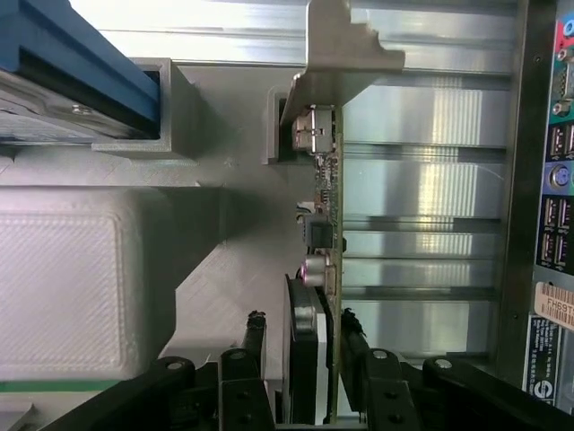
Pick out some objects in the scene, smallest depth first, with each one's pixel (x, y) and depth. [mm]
white plastic container: [88, 286]; 49 mm
blue hard drive: [61, 79]; 84 mm

